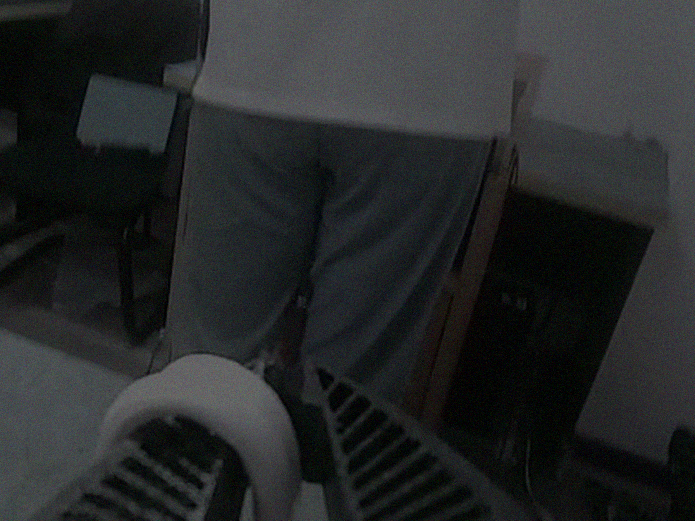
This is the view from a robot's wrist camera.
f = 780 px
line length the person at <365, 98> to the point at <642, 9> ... 0.94 meters
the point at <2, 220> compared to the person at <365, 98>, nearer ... the person at <365, 98>
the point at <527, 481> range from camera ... 1.63 meters
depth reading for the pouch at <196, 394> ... 0.11 meters
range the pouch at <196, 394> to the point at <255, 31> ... 0.73 meters
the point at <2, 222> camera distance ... 2.06 meters
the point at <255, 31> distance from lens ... 0.79 meters
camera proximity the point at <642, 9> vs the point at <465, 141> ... the point at <465, 141>
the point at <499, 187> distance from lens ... 1.25 meters
